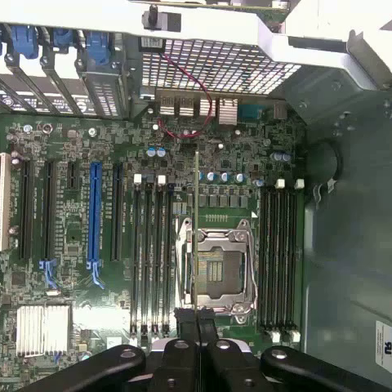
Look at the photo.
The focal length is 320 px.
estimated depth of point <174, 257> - 30.6cm
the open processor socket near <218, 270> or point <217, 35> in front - Point <217, 35>
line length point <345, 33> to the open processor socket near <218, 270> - 21.6cm
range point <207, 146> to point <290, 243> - 12.8cm
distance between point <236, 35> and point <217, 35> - 1.0cm
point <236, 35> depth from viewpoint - 16.7cm
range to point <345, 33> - 19.5cm
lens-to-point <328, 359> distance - 28.4cm
